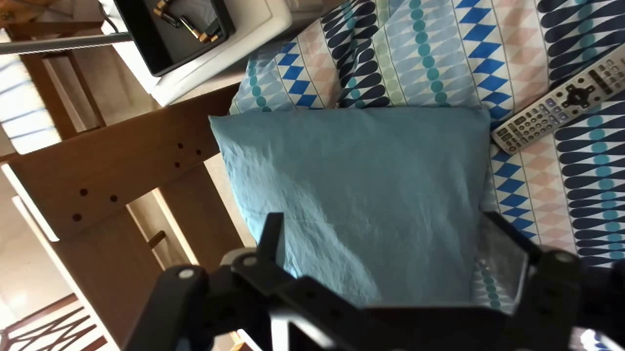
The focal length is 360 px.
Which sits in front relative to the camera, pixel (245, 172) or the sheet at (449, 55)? sheet at (449, 55)
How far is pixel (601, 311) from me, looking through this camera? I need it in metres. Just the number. 0.113
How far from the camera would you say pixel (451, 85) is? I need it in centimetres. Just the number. 52.0
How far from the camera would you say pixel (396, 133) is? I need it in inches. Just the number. 21.4
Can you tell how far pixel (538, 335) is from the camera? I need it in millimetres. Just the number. 74
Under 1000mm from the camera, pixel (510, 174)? Yes.
